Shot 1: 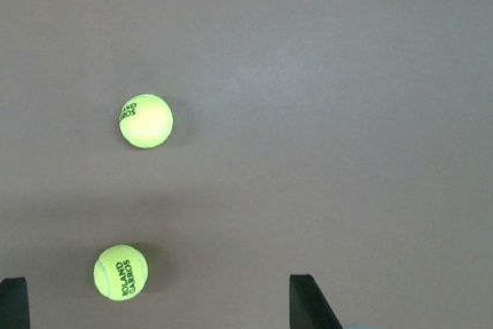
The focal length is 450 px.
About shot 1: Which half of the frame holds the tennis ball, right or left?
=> left
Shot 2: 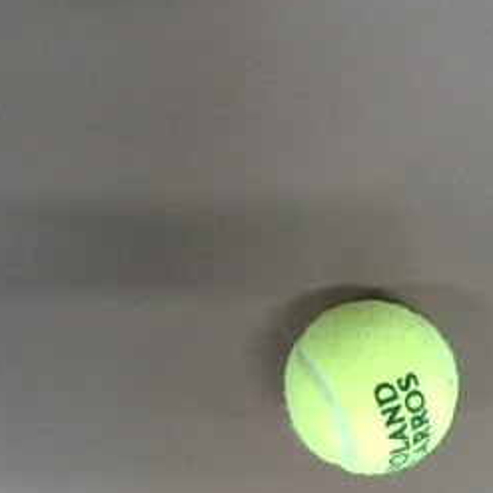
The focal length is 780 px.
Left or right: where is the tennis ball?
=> right
